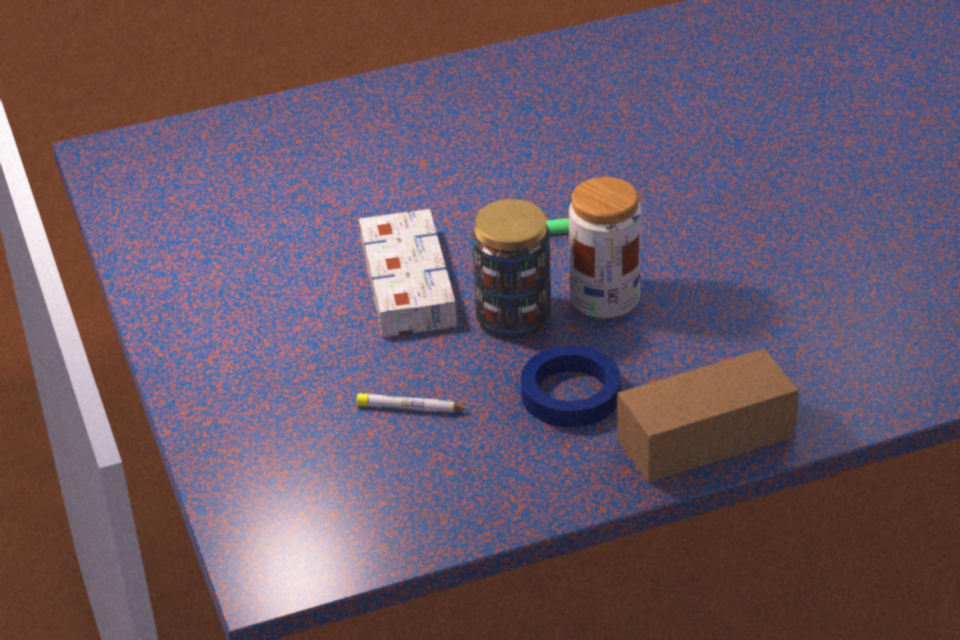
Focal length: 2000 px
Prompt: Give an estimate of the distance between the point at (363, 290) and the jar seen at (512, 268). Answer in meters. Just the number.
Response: 0.23

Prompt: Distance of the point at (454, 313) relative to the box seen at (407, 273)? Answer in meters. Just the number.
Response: 0.08

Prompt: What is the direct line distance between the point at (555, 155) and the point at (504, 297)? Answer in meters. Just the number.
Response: 0.37

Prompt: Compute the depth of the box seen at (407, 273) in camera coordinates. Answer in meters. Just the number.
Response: 2.28

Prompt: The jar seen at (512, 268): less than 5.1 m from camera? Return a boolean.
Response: True

